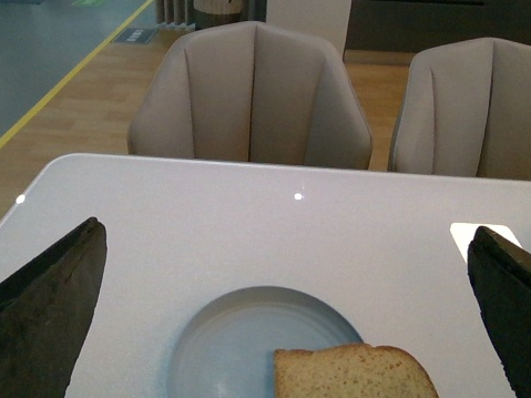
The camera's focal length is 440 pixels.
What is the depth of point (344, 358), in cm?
40.9
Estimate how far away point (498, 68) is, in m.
0.887
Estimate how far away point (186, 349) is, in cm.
45.1
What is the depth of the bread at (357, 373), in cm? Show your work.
True size ≈ 13.5 cm
Opposite edges: (274, 373), (426, 373)
Size in the image = 426 − 274 = 152 px
Depth = focal length × true size / size in the image = 440 × 13.5 / 152 = 39.1 cm
